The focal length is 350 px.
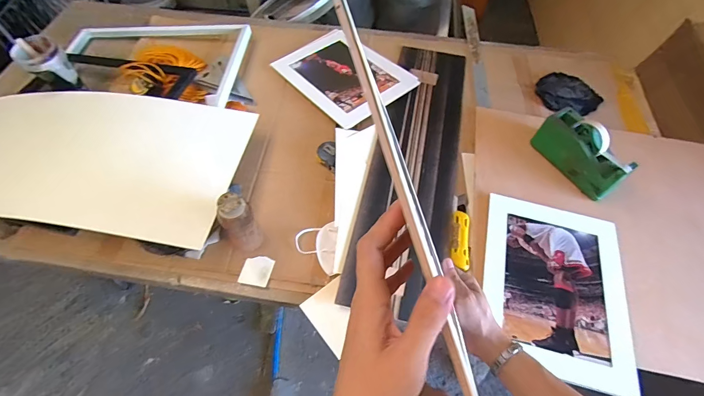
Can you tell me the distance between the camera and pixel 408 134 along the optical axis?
87.5 centimetres

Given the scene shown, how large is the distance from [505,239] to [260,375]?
1.014m

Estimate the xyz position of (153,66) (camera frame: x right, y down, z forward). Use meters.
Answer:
(-0.511, -0.338, 0.892)

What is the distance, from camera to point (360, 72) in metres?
0.250

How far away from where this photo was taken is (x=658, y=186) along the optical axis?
0.734 m

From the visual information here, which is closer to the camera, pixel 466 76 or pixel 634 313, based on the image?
pixel 634 313

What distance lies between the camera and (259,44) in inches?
41.98

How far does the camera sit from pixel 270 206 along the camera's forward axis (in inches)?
30.53

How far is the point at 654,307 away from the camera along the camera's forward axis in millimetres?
650

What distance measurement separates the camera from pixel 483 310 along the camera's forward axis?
447 millimetres

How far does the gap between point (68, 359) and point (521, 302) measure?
1.568 meters

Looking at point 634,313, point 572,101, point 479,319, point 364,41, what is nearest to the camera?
point 479,319

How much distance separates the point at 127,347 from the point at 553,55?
179.5cm

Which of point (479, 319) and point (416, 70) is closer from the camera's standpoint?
point (479, 319)

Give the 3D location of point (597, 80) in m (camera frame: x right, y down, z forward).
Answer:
(0.710, -0.338, 1.003)

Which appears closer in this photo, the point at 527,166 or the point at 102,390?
the point at 527,166

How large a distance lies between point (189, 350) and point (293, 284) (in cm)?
89.0

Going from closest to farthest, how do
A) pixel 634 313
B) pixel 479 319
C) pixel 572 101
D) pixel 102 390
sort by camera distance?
pixel 479 319
pixel 634 313
pixel 572 101
pixel 102 390

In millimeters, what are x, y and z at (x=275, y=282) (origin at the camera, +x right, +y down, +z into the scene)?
(-150, 166, 682)

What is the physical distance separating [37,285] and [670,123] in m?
2.712

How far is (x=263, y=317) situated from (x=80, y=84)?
0.966 metres

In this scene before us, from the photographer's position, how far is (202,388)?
4.039 feet

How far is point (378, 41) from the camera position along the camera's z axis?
107.9cm
